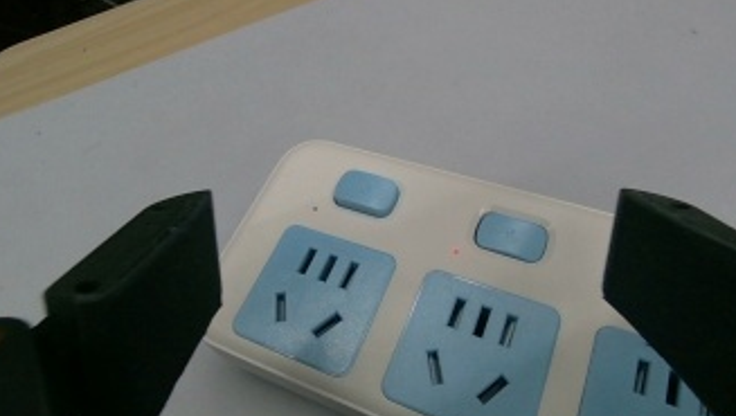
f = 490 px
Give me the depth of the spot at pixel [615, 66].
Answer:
0.192 m.
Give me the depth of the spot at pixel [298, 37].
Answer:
0.235 m.
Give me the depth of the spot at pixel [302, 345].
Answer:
0.122 m.
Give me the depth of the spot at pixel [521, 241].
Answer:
0.126 m.
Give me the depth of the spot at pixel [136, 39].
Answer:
0.292 m.
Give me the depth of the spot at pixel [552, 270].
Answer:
0.121 m.
